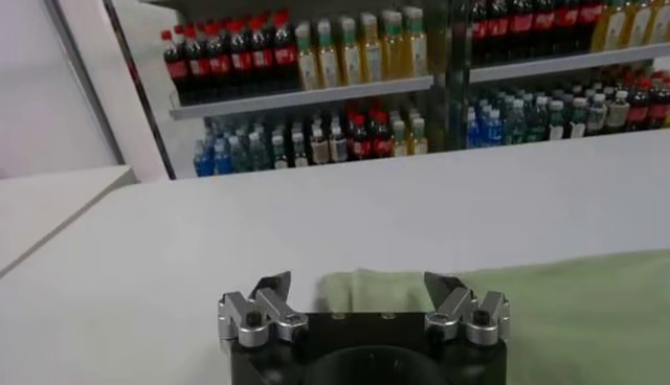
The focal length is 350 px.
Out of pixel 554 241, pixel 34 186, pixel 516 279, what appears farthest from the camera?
pixel 34 186

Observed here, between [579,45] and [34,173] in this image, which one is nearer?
[579,45]

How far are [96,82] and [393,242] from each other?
2.11m

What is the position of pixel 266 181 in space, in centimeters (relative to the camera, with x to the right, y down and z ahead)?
(-7.8, -1.9, 39.3)

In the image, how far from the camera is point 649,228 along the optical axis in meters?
0.25

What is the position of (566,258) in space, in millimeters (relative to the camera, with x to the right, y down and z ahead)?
(157, 41, 233)

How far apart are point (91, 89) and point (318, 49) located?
139.7 centimetres

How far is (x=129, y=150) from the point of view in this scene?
1978mm

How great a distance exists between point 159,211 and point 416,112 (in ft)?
3.56

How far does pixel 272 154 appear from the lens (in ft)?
4.18

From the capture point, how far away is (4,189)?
18.45 inches

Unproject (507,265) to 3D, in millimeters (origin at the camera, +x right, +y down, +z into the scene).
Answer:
(117, 46, 234)

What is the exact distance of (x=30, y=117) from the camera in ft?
5.97

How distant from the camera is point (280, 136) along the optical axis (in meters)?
1.25

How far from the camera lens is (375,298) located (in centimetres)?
22.1

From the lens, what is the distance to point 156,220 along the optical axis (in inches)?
13.59

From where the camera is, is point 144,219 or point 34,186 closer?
point 144,219

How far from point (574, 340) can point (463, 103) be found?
3.284 feet

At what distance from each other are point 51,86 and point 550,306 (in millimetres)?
2310

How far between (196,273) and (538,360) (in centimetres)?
23.0

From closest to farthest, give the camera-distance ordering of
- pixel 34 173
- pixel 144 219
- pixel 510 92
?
pixel 144 219, pixel 510 92, pixel 34 173

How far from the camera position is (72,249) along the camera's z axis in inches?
12.46

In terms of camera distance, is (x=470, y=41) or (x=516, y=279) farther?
(x=470, y=41)
